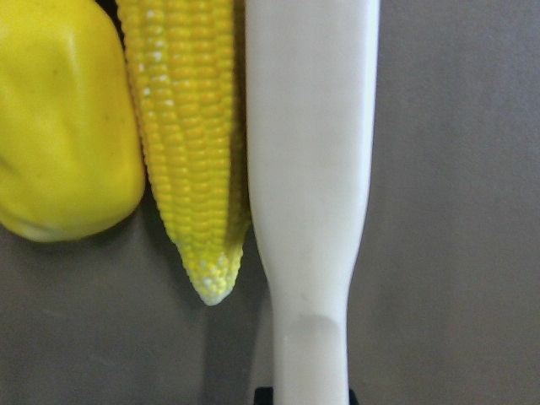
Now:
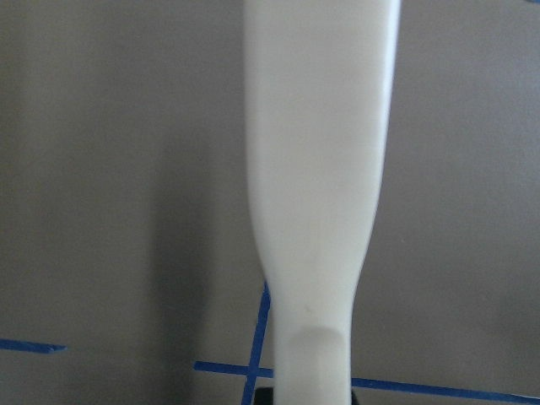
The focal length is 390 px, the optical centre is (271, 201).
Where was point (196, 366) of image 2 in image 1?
out of view
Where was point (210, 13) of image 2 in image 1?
out of view
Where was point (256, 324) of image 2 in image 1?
out of view
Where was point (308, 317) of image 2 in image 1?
moved
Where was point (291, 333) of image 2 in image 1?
moved
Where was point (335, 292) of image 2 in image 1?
moved
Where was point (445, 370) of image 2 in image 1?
out of view
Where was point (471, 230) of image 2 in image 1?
out of view
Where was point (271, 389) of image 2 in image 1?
on the gripper
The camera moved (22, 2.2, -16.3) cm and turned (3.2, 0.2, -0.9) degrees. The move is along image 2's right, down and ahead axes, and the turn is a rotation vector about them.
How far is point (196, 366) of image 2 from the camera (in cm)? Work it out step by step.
In image 1: out of view, so can't triangulate
Depth ~ 39.0 cm
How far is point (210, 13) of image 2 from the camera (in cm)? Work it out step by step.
In image 1: out of view, so can't triangulate
Depth ~ 33.8 cm
